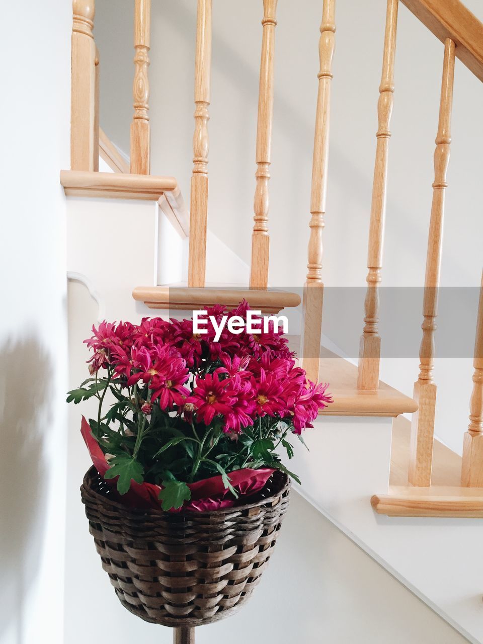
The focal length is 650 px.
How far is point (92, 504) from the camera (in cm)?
81.9
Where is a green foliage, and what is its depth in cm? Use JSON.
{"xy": [175, 441], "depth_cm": 76.3}
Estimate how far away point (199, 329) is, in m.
0.886
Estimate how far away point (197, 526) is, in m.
0.780
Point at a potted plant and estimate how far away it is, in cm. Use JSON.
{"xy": [191, 459], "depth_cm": 81.2}
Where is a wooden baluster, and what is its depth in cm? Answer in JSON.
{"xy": [431, 286], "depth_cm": 124.7}
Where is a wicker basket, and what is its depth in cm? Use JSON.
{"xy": [185, 552], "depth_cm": 78.2}
